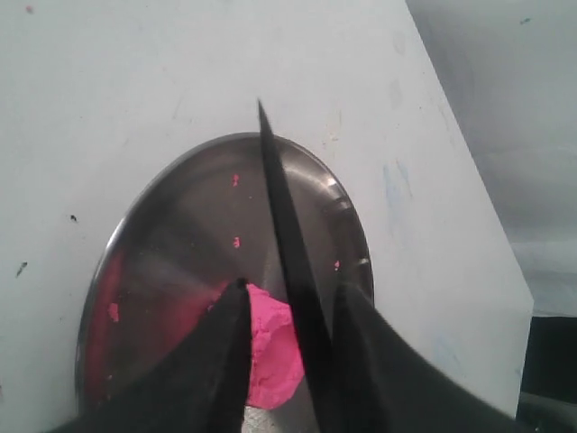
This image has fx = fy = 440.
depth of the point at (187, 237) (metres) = 0.275
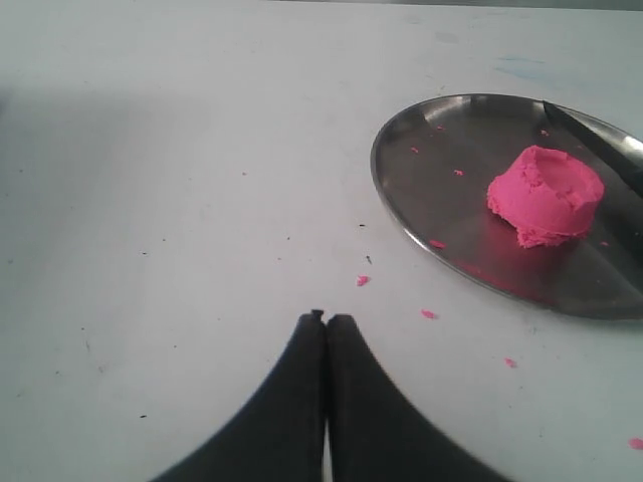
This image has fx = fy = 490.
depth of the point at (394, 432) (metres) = 0.071
